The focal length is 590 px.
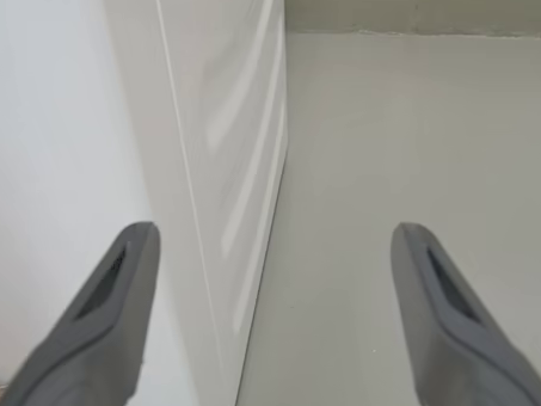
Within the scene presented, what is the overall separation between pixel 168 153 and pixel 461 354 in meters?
0.220

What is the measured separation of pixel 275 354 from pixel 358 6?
68.9 centimetres

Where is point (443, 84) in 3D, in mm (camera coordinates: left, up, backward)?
(-269, 188, -921)

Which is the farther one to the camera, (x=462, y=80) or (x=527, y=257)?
(x=462, y=80)

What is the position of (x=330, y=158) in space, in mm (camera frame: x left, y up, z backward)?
(-77, 61, -786)

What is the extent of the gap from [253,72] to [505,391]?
1.468 feet

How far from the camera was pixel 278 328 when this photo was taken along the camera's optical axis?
0.582m

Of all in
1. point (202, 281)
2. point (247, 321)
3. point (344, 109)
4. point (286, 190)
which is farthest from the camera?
point (344, 109)

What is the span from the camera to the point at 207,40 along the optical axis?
336 millimetres

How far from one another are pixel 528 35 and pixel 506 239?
51.1 centimetres

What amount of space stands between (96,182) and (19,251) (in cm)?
7.4

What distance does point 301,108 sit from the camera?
884mm

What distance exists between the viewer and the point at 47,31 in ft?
0.674

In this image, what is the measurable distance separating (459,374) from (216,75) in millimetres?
310

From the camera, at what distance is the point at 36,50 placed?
0.694 ft

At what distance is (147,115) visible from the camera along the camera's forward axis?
0.816ft

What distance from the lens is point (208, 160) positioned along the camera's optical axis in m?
0.360

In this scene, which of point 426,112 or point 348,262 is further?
point 426,112

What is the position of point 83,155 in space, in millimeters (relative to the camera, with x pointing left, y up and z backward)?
(80, 20, -244)

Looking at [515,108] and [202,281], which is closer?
[202,281]

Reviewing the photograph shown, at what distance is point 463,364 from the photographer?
8.0 cm

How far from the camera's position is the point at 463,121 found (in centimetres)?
84.4

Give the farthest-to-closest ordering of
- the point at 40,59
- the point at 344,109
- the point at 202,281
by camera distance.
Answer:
the point at 344,109 > the point at 202,281 > the point at 40,59
